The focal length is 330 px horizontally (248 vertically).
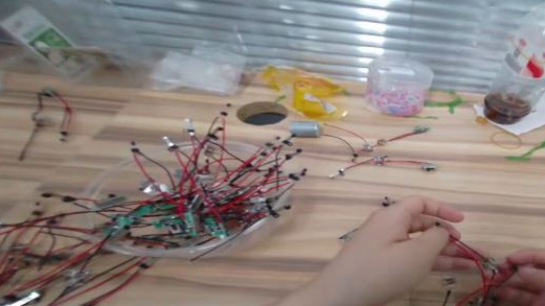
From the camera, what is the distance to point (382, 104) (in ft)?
1.437

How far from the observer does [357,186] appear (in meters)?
0.360

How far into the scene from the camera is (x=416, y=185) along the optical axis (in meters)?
0.344

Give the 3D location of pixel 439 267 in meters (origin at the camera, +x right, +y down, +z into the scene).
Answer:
(0.109, 0.111, 0.212)

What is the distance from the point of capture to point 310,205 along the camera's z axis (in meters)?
0.352

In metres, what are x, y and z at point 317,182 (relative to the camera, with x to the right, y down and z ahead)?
(0.042, 0.040, 0.374)

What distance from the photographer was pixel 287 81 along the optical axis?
0.512 meters

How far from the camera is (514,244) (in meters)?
0.264

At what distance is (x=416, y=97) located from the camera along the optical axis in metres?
0.426

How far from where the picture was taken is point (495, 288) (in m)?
0.213

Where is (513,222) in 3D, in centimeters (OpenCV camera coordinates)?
(23.0, 9.4, 27.6)

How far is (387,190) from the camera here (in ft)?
1.133

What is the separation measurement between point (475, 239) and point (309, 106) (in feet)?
0.981
